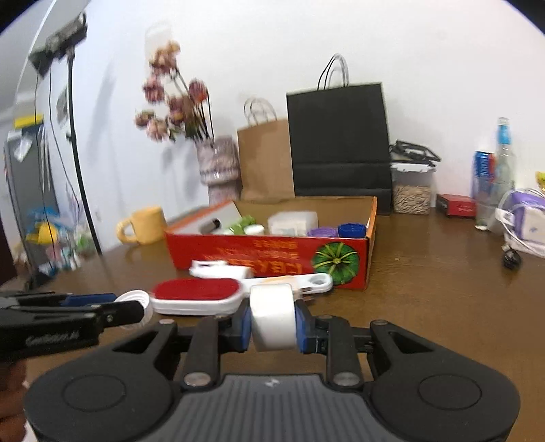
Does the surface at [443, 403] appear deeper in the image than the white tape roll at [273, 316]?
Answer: No.
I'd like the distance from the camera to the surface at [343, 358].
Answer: Approximately 6.8 cm.
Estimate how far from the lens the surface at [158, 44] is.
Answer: Approximately 76.9 cm.
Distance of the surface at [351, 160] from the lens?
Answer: Approximately 56.4 cm.
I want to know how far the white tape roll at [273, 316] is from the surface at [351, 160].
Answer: Approximately 53.5 cm.
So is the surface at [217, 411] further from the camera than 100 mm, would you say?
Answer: No.
